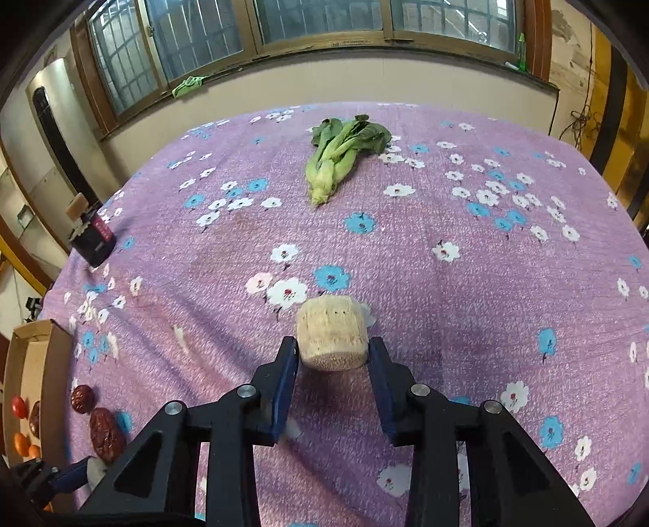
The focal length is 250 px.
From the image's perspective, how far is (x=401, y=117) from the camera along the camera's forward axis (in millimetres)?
313

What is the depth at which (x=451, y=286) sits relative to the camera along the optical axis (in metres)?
0.145

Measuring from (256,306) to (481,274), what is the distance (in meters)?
0.150

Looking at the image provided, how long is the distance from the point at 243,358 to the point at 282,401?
6.2 cm

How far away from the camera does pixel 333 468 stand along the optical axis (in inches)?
3.62

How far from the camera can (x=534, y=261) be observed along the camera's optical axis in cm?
14.6

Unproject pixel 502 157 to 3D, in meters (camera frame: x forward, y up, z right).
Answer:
(0.236, 0.157, 0.220)

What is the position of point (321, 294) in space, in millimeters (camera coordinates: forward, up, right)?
(153, -10, -6)

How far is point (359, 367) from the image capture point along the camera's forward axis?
114mm

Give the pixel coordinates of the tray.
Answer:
(24, 357)

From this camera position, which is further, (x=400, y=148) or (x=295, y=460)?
(x=400, y=148)

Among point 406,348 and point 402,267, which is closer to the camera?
point 406,348

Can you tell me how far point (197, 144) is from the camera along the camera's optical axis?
37.8cm

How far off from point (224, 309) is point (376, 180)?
0.563 feet

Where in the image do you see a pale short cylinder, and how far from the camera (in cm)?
(332, 339), 10.6 cm

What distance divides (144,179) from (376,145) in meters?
0.401

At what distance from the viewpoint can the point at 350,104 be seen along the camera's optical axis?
0.369 meters

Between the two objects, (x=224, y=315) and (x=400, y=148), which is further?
(x=400, y=148)

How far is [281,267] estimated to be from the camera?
0.559ft
